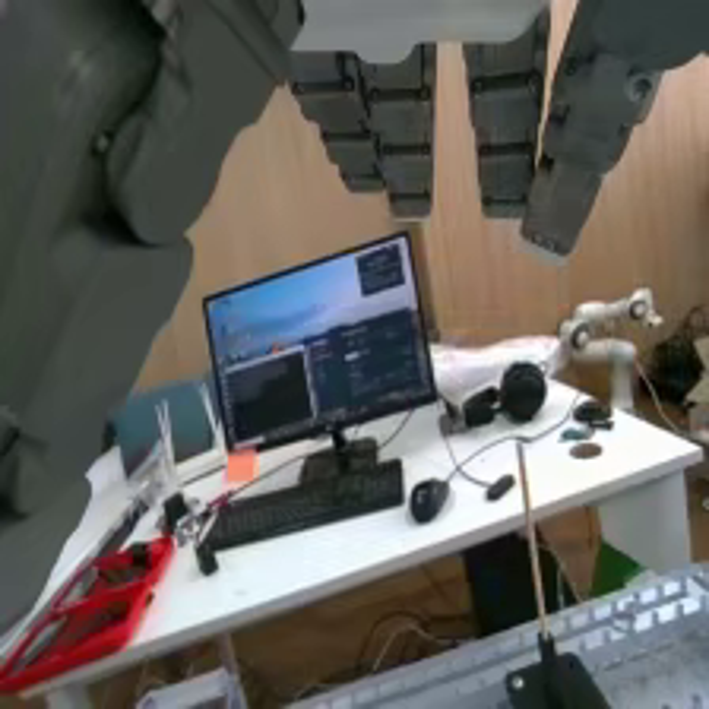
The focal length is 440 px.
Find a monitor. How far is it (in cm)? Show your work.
Pixel: (324, 340)
Edge pixels: (213, 373), (421, 317)
Size in pixels = √((421 - 213)² + (373 - 317)²) = 215 px
Physical size ≈ 53.4 cm
Depth = focal length × physical size / size in pixels = 440 × 53.4 / 215 = 109.3 cm
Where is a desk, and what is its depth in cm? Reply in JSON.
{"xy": [349, 545], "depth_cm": 78.6}
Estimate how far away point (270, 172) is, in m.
2.693
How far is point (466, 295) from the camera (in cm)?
256.4
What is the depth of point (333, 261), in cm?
107.5
